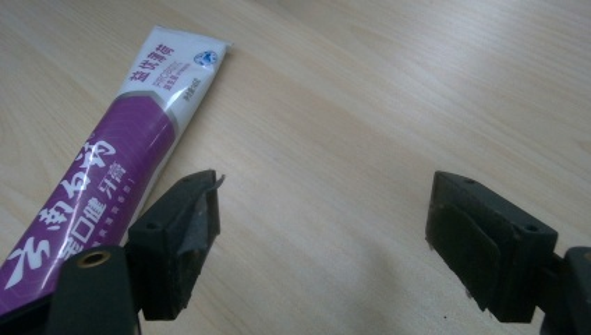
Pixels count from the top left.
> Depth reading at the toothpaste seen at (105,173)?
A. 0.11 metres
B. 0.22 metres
A. 0.11 metres
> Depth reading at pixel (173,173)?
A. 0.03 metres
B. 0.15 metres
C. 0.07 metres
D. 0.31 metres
B. 0.15 metres
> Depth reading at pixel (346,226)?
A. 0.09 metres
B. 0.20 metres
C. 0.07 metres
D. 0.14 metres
D. 0.14 metres
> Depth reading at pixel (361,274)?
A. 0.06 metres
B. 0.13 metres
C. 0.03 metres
B. 0.13 metres
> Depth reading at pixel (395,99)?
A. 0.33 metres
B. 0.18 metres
B. 0.18 metres
